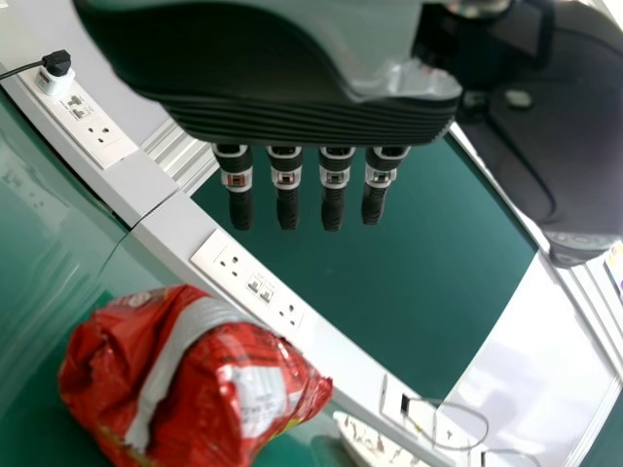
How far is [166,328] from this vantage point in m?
0.110

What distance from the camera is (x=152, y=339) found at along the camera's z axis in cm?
10.8

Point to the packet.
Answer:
(186, 390)
